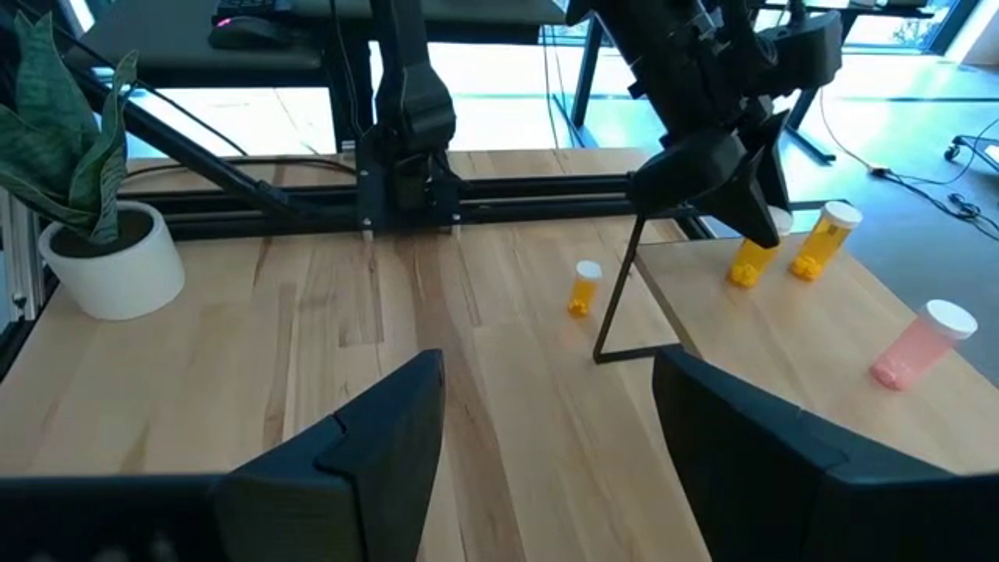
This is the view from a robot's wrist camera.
I need to move sideways to line up with the white cap at (840, 213), and the move is 22.9 cm right.
For the fingers to line up with the pink bottle, the hand should shift 23.9 cm right.
